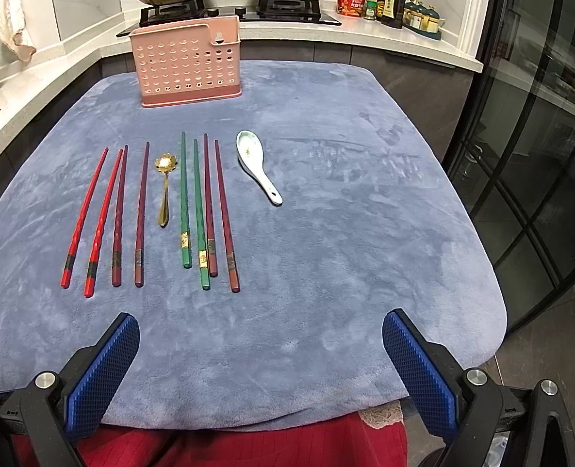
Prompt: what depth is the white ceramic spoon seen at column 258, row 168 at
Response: 14.1 inches

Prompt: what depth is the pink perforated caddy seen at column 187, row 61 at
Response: 16.7 inches

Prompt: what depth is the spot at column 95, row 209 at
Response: 12.2 inches

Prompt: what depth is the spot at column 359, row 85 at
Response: 22.6 inches

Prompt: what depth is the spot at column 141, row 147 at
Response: 15.3 inches

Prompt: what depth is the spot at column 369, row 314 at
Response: 9.9 inches

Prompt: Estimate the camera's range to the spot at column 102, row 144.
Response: 15.6 inches

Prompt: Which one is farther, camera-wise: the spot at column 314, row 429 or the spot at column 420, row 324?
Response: The spot at column 420, row 324

